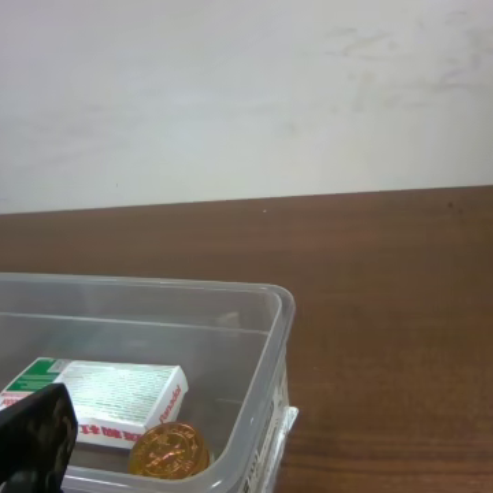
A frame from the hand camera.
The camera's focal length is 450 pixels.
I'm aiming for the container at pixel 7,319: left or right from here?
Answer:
I'm going with left.
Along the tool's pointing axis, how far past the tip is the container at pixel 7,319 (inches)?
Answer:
8.1 in ahead.
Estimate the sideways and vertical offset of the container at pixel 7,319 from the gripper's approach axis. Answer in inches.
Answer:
The gripper should go 8.4 in left and 4.7 in down.
